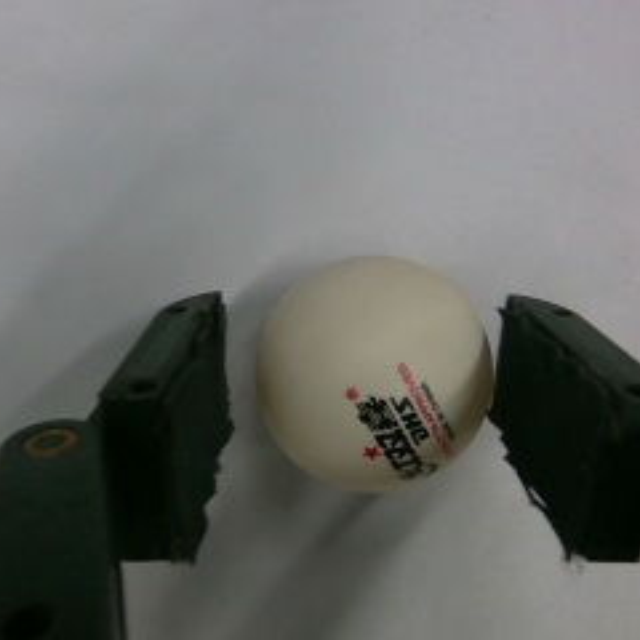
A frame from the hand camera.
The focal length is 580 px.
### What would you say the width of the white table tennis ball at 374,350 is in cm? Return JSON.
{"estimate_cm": 3.5}

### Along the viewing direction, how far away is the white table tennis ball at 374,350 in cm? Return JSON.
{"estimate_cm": 8.2}

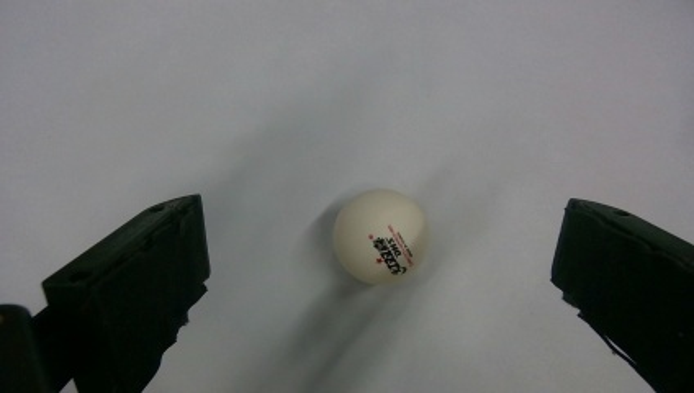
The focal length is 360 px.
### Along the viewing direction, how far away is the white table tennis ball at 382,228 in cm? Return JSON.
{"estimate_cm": 13.1}

